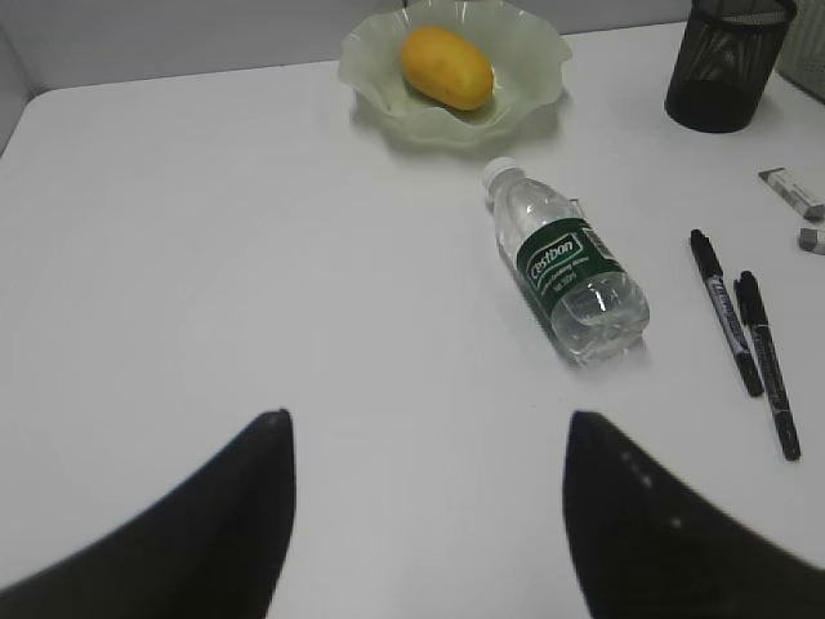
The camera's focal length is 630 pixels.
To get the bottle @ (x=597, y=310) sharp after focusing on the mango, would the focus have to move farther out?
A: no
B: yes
A: no
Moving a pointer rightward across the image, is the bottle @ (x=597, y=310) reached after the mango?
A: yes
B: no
A: yes
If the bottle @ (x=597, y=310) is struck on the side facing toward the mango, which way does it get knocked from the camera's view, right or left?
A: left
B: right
B: right
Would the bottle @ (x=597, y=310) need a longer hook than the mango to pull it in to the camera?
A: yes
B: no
B: no
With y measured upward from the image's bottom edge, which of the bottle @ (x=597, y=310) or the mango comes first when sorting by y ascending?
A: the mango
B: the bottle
B: the bottle
